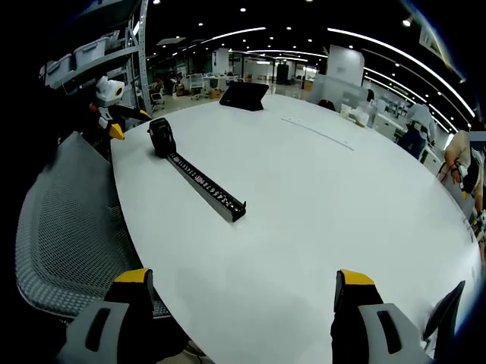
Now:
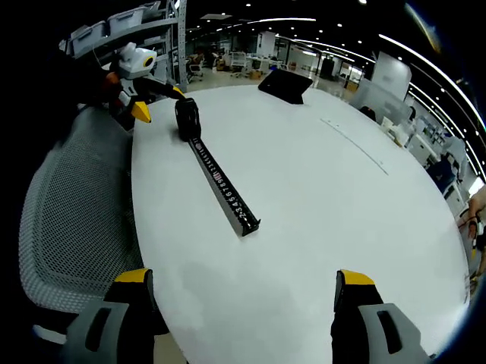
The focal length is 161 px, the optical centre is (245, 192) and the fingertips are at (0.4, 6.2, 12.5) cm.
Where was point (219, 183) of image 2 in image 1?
[201, 183]
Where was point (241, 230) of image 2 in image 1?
[231, 216]
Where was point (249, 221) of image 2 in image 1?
[236, 206]
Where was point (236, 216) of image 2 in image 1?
[223, 206]
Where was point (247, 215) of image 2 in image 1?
[233, 202]
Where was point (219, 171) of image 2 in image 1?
[199, 174]
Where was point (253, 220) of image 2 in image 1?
[239, 205]
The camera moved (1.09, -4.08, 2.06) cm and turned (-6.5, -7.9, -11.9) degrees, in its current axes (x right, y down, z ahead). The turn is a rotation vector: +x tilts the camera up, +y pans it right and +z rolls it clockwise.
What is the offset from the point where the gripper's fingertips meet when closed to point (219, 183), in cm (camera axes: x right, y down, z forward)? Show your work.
Same point in image 1: (201, 183)
Lens distortion: small
Without the rotation = (201, 183) rotated by (6.5, 7.9, 11.9) degrees = (228, 159)
Disparity in y = 159 − 183 = -24 px
Pixels from centre = 159 − 192 = -33 px
Depth = (focal length × move down − pixels from centre × move ahead) ÷ disparity = (161 × (-4.08) − (-33) × 2.06) ÷ (-24) = (-656.88 − (-67.98)) ÷ (-24) = -588.9 ÷ (-24) = 24.5 cm
Right of the camera = (x − centre x) × depth ÷ focal length = (219 − 245) × 24.5 ÷ 161 = -4.0 cm
Down from the camera = (y − centre y) × depth ÷ focal length = (183 − 192) × 24.5 ÷ 161 = -1.4 cm
Offset = (right, down, depth) − fingertips = (-4.0, -1.4, 24.5) − (0.4, 6.2, 12.5) = (-4.4, -7.6, 12.0) cm
Between the fingers? no
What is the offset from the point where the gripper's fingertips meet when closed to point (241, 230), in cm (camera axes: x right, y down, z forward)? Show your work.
Same point in image 1: (231, 216)
Lens distortion: small
Without the rotation = (231, 216) rotated by (6.5, 7.9, 11.9) degrees = (250, 197)
Disparity in y = 197 − 230 = -33 px
Pixels from centre = 197 − 192 = 5 px
Depth = (focal length × move down − pixels from centre × move ahead) ÷ disparity = (161 × (-4.08) − 5 × 2.06) ÷ (-33) = (-656.88 − 10.3) ÷ (-33) = -667.18 ÷ (-33) = 20.2 cm
Right of the camera ≈ -0.4 cm
Down from the camera ≈ 4.9 cm
Offset = (right, down, depth) − fingertips = (-0.4, 4.9, 20.2) − (0.4, 6.2, 12.5) = (-0.8, -1.3, 7.7) cm
Between the fingers? no
